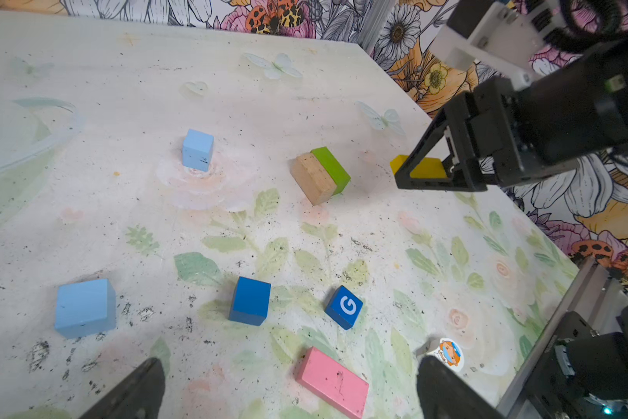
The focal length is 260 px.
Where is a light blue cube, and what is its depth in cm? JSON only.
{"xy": [85, 301], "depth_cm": 18.9}
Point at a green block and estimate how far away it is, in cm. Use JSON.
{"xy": [334, 169], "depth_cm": 36.0}
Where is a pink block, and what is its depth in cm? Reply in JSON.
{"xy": [323, 376], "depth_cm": 22.9}
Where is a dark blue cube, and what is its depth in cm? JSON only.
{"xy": [344, 306], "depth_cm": 27.1}
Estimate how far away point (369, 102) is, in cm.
56.4
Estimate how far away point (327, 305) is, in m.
0.28
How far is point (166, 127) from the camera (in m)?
0.34
